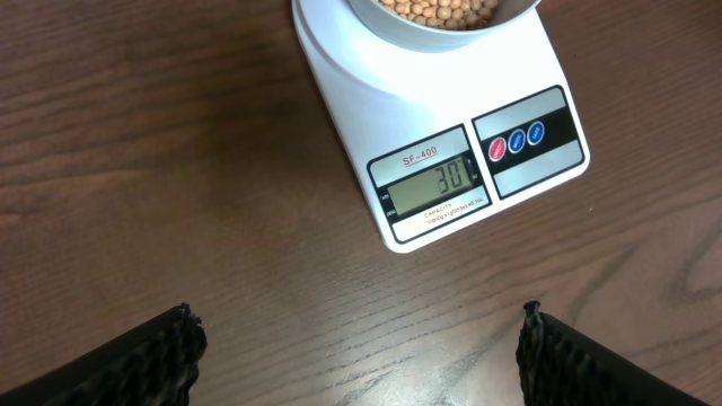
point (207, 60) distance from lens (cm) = 23.6
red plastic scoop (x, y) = can't see any red plastic scoop
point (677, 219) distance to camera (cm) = 26.5
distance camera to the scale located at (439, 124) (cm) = 22.8
